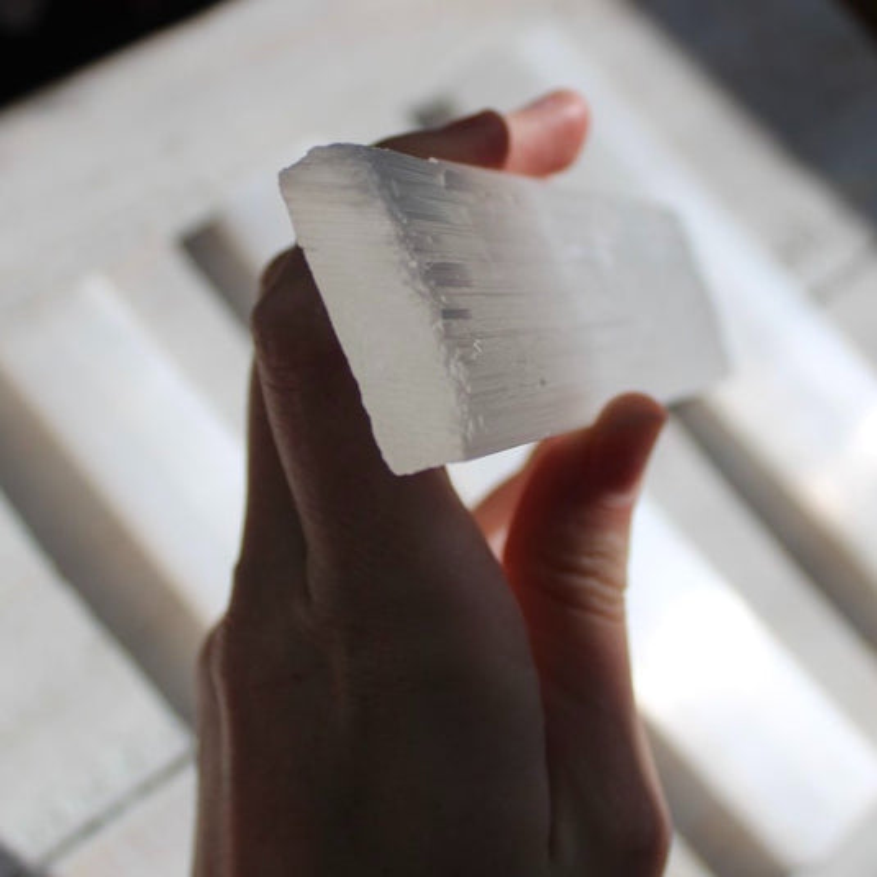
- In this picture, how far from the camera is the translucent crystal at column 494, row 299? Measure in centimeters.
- 23 cm
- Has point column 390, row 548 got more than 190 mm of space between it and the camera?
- yes
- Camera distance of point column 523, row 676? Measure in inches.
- 10 in
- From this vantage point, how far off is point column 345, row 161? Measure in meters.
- 0.21 m
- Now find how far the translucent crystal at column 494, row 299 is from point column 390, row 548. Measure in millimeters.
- 42 mm
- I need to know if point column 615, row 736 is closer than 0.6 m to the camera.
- yes
